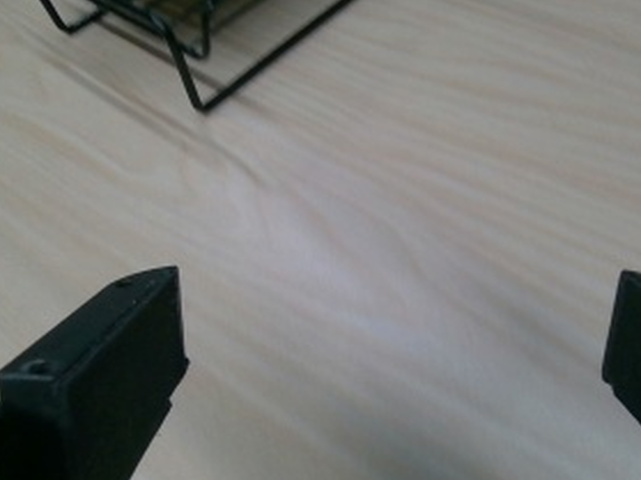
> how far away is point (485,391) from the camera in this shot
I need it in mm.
147
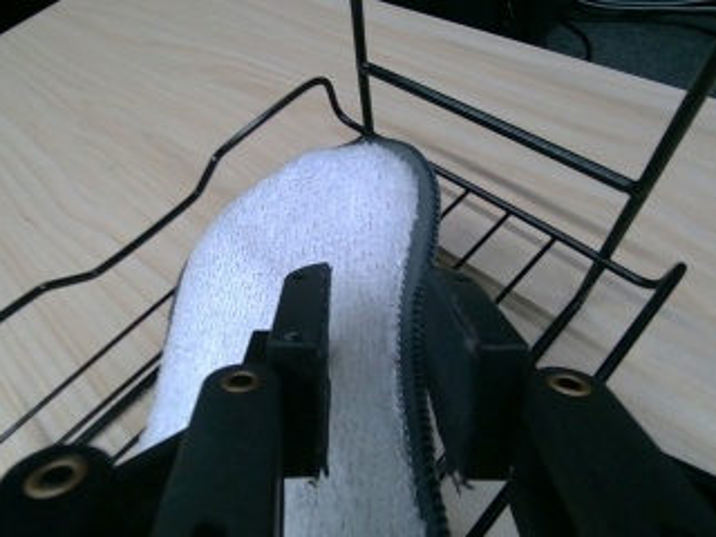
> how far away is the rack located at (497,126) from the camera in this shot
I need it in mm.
154
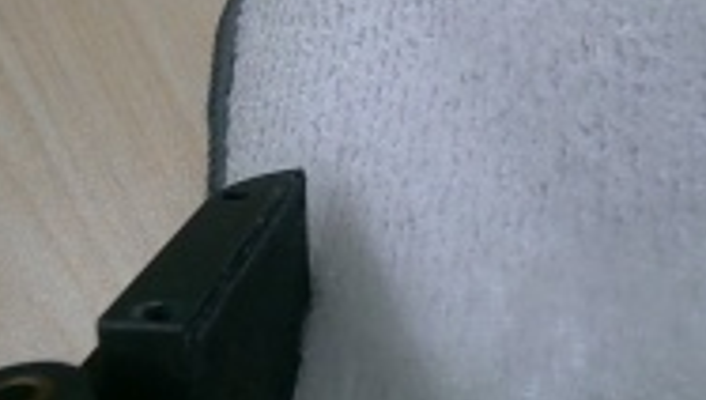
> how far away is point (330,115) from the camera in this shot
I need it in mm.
109
